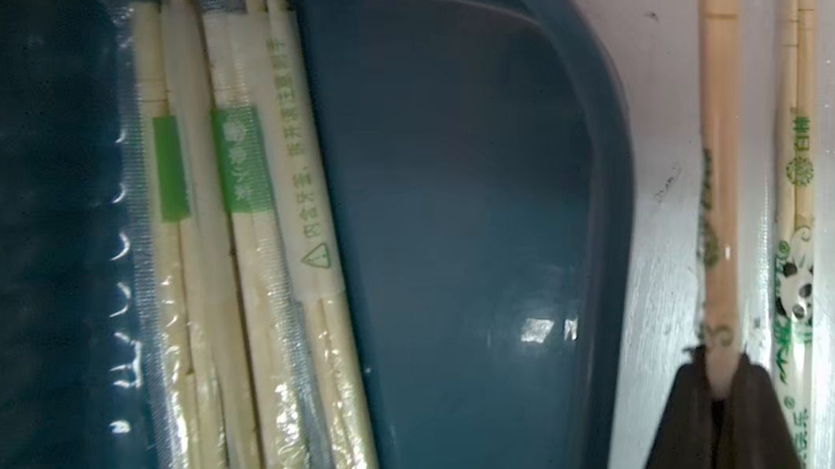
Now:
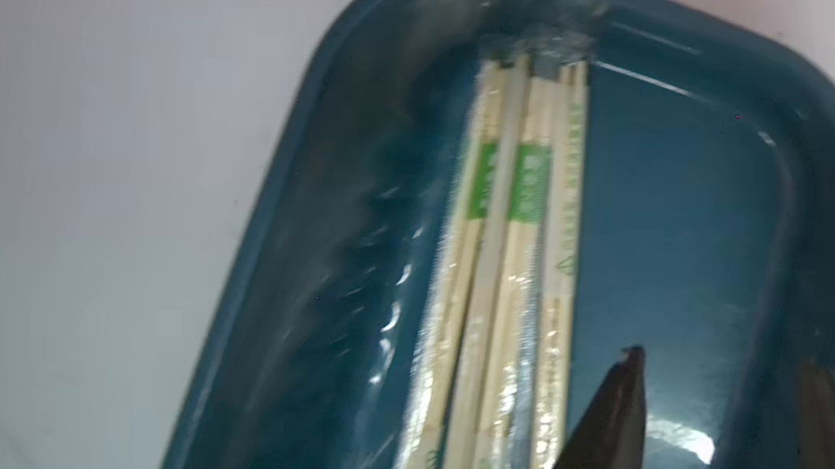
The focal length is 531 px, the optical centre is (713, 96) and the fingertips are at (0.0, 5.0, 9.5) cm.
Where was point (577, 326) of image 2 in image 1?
[360, 326]
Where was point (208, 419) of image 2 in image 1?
out of view
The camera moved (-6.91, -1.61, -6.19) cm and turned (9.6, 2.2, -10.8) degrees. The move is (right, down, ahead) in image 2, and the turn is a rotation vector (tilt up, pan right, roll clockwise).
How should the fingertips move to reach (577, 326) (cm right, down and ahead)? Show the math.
In image 1: (360, 326)
Lens distortion: small
Without the rotation = (360, 326) rotated by (-9.6, -2.2, 10.8) degrees = (248, 366)
Shift in x = 248 - 577 = -329 px
Pixels from centre = 248 - 713 = -465 px
Depth = (focal length * move right - pixels from centre * move ahead) / shift = (531 * (-6.91) - (-465) * (-6.19)) / (-329) = (-3669.21 - 2878.35) / (-329) = -6547.56 / (-329) = 19.9 cm
Right of the camera: about -5.1 cm
Down from the camera: about 8.1 cm
From the fingertips = (right, down, depth) - fingertips = (-5.1, 8.1, 19.9) - (0.0, 5.0, 9.5) = (-5.1, 3.1, 10.4) cm
Between the fingers? no
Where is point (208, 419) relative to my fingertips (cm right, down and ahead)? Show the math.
In image 1: out of view, so can't triangulate
Depth: about 13.3 cm
Right of the camera: about -12.7 cm
Down from the camera: about 7.6 cm
From the fingertips = (right, down, depth) - fingertips = (-12.7, 7.6, 13.3) - (0.0, 5.0, 9.5) = (-12.7, 2.6, 3.8) cm
Between the fingers? no
